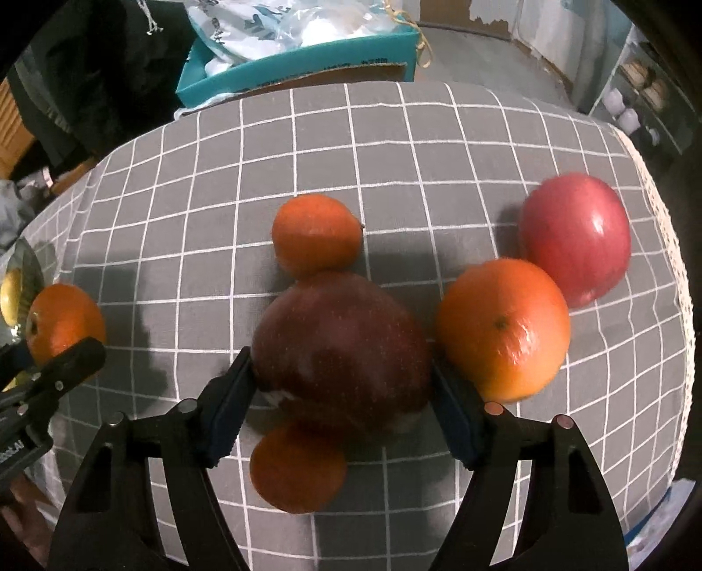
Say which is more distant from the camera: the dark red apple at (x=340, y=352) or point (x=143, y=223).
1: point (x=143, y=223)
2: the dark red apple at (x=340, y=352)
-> 1
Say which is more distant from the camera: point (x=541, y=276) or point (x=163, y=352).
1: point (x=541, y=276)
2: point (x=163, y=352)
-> 2
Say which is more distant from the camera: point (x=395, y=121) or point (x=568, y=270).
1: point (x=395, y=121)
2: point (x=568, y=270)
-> 1
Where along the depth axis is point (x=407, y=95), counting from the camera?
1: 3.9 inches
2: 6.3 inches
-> 2
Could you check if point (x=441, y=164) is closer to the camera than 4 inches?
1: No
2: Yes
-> 1
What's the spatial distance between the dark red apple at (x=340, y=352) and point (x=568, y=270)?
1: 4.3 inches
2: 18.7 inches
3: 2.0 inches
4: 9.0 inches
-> 1
